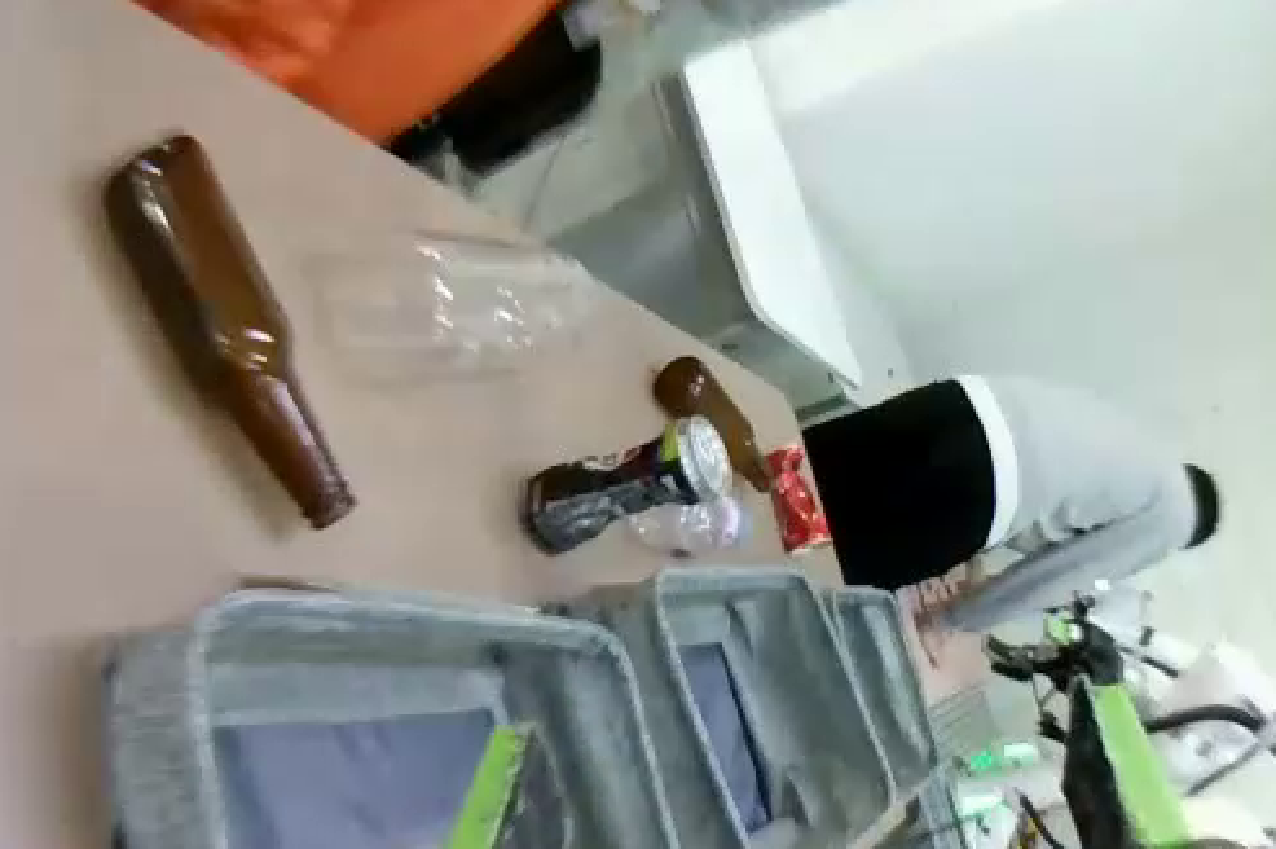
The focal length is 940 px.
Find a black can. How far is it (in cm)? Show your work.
Pixel: (570, 503)
Edge pixels: (522, 520), (723, 450)
Size in the image = √((723 − 522)² + (520 − 450)²) = 213 px
Actual size ≈ 13.8 cm
Depth = focal length × actual size / size in the image = 940 × 13.8 / 213 = 60.9 cm
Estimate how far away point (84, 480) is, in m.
0.304
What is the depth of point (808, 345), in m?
1.616
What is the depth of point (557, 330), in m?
0.729
